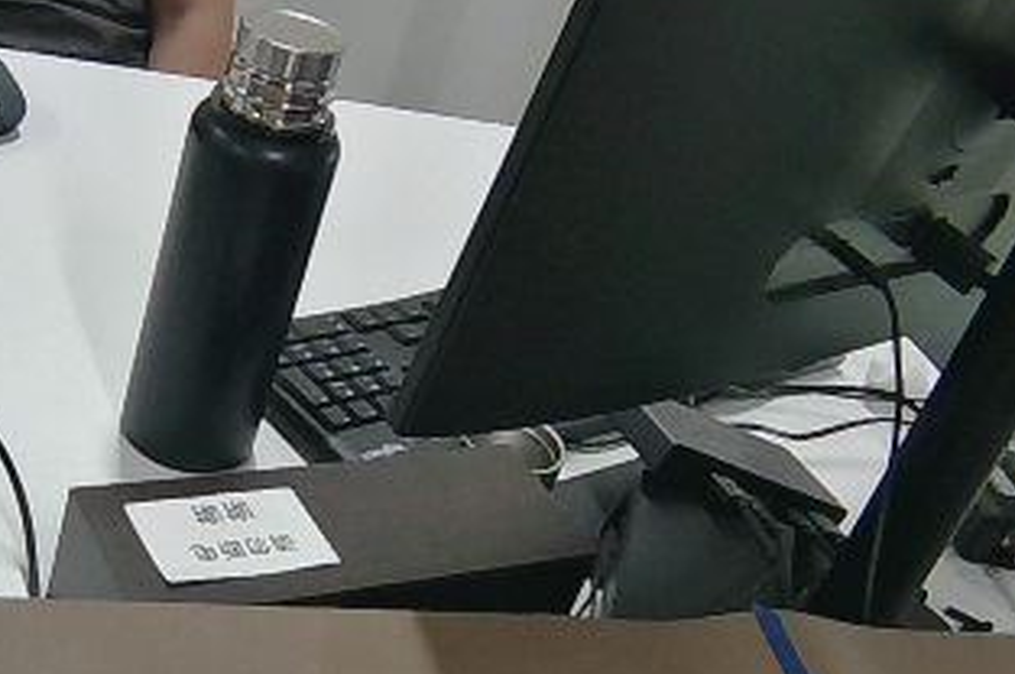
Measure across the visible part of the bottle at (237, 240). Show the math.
Actual size ≈ 6.7 cm
Opposite edges: (165, 223), (307, 258)
Size in the image = √((307 − 165)² + (258 − 223)²) = 146 px
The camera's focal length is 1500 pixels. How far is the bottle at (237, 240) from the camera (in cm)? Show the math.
Distance = focal length × actual size ÷ size in the image = 1500 × 6.7 ÷ 146 = 68.8 cm
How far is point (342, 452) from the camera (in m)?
0.778
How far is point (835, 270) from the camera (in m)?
0.678
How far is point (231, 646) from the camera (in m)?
0.515
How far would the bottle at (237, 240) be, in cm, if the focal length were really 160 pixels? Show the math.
Distance = focal length × actual size ÷ size in the image = 160 × 6.7 ÷ 146 = 7.3 cm
